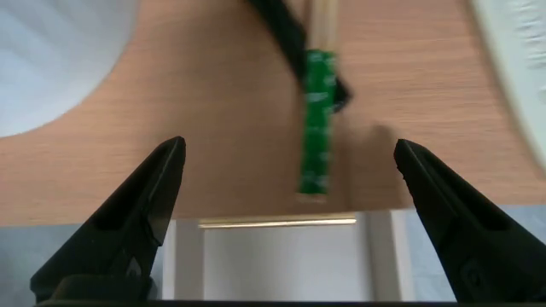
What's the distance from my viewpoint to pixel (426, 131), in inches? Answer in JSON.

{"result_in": 5.8}

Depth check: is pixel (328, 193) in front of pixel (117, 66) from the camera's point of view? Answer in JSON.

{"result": true}

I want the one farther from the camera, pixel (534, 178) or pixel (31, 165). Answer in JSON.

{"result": "pixel (31, 165)"}

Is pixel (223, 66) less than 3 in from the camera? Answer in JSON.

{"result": false}

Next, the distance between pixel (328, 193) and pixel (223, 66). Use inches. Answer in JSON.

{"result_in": 3.8}

